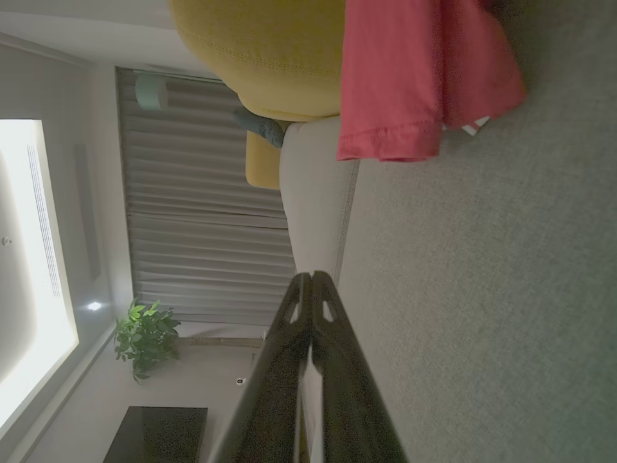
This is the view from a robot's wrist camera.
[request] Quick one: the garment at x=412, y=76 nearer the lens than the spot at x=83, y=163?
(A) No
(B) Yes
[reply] (B) Yes
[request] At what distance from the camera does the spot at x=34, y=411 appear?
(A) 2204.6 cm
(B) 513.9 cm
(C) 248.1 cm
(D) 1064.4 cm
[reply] (C) 248.1 cm
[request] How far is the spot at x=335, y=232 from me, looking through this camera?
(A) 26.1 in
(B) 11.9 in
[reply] (A) 26.1 in
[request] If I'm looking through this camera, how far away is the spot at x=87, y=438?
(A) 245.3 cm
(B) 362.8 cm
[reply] (A) 245.3 cm
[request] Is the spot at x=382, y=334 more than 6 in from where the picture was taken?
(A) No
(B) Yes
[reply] (B) Yes
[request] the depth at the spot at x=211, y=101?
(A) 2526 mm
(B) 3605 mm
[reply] (B) 3605 mm
